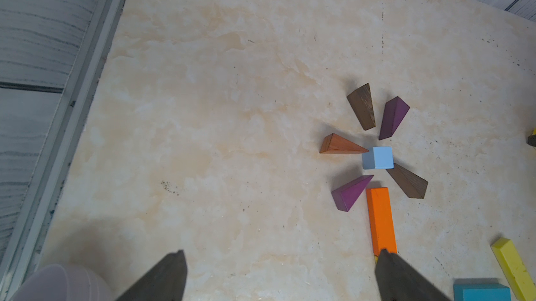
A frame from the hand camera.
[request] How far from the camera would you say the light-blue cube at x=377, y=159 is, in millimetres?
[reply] 302 millimeters
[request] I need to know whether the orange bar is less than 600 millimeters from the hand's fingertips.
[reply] yes
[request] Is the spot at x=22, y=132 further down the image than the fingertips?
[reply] no
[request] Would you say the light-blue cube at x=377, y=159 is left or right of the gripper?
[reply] right
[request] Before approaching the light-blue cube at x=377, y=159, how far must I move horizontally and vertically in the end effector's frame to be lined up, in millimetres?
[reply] right by 144 millimeters, then down by 73 millimeters
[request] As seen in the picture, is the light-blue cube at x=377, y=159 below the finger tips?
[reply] no
